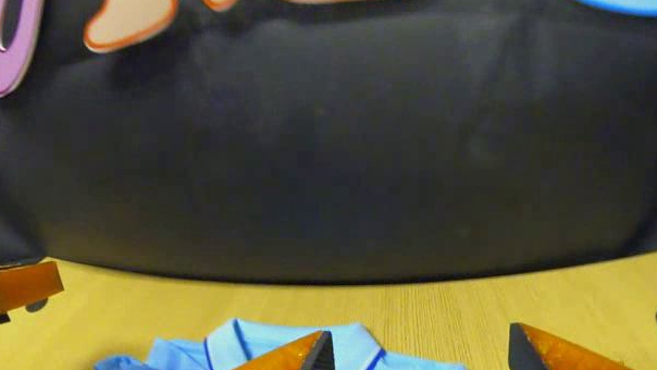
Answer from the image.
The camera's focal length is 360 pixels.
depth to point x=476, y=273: 36 cm.
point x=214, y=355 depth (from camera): 28 cm.
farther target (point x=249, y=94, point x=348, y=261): Point x=348, y=261.
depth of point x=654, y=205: 30 cm.
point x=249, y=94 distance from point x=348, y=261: 22 cm.
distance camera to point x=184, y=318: 35 cm.
